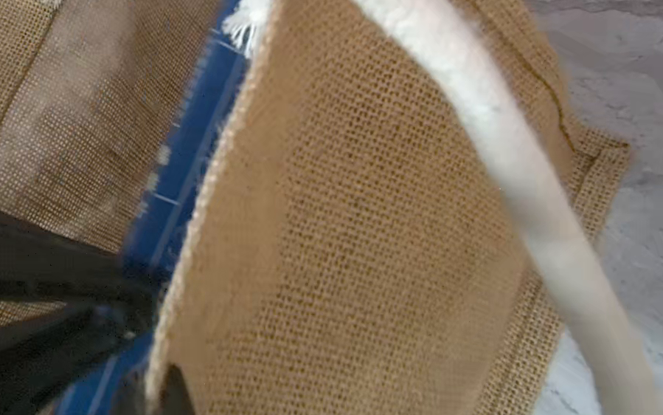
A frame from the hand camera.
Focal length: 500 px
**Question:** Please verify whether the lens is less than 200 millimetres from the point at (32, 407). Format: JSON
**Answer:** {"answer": true}

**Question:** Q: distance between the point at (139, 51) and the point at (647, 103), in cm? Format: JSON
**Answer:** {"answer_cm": 24}

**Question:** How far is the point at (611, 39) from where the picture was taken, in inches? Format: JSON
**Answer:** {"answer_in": 12}

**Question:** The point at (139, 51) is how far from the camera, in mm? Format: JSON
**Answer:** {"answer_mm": 207}

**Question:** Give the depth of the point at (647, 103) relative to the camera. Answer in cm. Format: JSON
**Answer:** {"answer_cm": 29}

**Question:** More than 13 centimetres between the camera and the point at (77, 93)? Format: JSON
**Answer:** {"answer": true}

